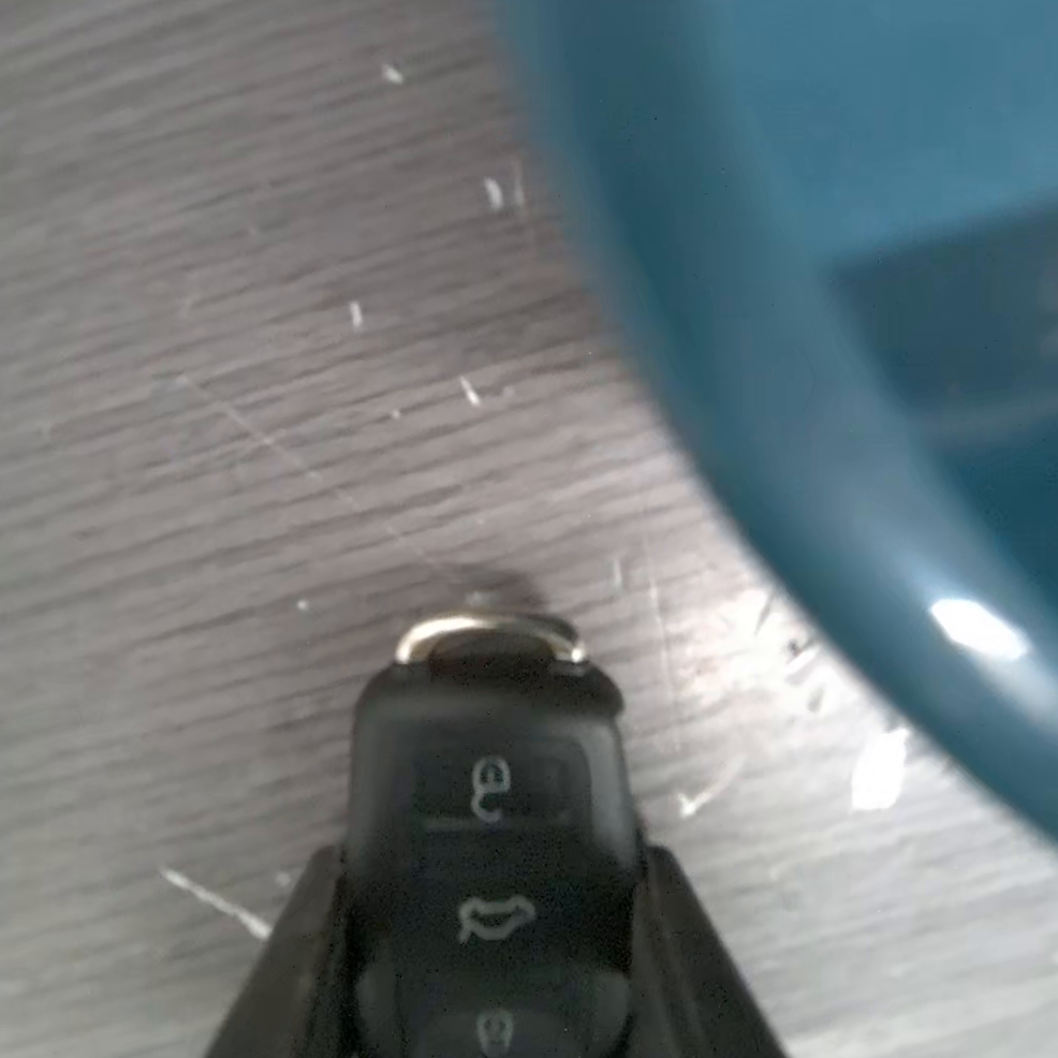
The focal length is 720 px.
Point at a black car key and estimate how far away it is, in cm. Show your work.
Location: (494, 828)
Edges: (347, 883), (636, 883)
Size in the image = 636 − 347 = 289 px
Real size ≈ 3.2 cm
Depth = focal length × real size / size in the image = 720 × 3.2 / 289 = 8.0 cm
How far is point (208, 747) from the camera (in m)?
0.093
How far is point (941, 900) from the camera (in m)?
0.096
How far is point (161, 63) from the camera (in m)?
0.082
